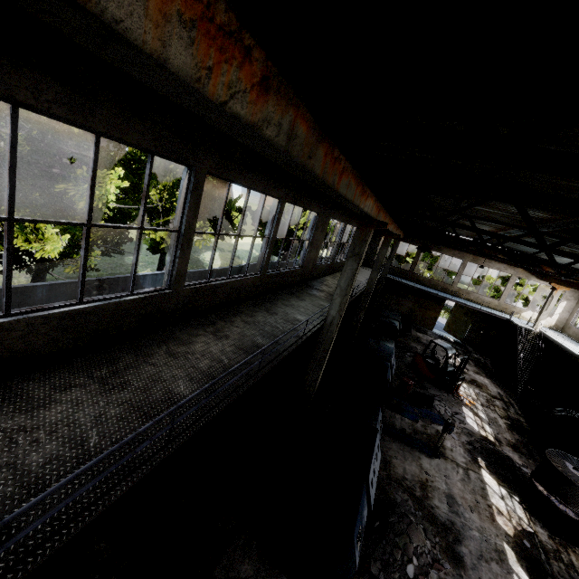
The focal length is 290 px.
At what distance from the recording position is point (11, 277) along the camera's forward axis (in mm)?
3709

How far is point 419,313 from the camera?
29734 millimetres

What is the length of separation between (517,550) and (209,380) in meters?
10.6

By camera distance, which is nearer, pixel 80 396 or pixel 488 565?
pixel 80 396

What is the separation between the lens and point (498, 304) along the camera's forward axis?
26.7 meters

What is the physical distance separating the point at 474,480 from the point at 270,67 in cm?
1407

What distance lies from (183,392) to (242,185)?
16.6ft

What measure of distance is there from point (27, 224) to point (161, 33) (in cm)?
1146

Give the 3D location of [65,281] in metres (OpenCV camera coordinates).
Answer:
(-6.94, -0.24, 8.98)

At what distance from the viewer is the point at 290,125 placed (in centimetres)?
252

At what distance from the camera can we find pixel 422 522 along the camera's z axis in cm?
844

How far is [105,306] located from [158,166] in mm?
7179

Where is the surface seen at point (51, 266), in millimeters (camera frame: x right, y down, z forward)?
(-8968, -868, 10891)

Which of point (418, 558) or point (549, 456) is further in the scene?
point (549, 456)

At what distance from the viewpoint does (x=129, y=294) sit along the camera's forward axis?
5.46 meters

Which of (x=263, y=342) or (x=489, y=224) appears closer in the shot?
(x=263, y=342)

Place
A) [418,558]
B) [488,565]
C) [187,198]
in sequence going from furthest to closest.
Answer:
[488,565], [418,558], [187,198]

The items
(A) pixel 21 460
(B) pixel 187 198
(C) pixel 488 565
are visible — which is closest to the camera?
(A) pixel 21 460

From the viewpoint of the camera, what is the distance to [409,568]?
23.0ft

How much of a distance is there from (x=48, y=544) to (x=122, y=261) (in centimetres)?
2458

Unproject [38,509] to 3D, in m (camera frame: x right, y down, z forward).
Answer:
(-2.37, 2.08, 2.73)

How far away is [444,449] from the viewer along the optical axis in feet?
39.2

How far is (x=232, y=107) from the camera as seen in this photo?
1.82 metres
